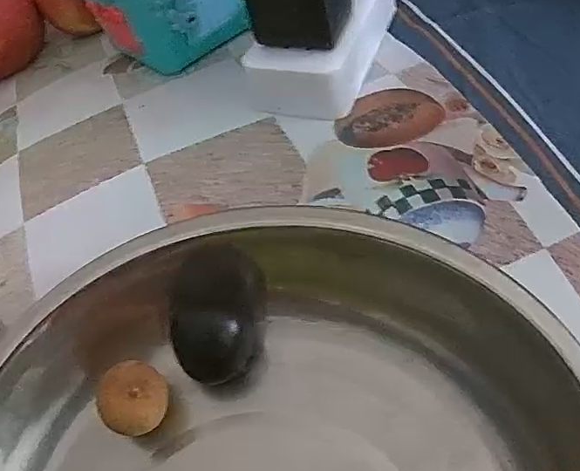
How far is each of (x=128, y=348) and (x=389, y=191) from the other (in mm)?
121

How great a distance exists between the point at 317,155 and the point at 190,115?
74 mm

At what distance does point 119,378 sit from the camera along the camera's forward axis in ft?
0.540

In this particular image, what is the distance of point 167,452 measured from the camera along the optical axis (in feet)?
0.555

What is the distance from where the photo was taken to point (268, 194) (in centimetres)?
22.8

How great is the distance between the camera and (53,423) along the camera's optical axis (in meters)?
0.173

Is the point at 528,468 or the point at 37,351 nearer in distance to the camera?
the point at 528,468

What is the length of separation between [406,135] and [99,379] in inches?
6.55

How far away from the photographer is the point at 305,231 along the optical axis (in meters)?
0.176

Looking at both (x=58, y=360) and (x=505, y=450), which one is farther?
(x=58, y=360)

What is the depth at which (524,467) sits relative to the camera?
0.142 metres

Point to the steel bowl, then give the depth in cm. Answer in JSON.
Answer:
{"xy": [573, 356], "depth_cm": 13.5}

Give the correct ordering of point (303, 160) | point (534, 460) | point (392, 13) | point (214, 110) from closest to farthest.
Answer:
point (534, 460) < point (303, 160) < point (214, 110) < point (392, 13)

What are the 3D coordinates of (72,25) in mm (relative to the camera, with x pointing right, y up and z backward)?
(-145, 156, -337)

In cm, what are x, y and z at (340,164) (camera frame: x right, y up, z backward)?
(2.2, 3.2, -23.3)

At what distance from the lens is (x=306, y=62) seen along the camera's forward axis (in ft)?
0.773

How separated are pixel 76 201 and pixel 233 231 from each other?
4.27 inches

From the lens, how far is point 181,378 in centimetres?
18.2
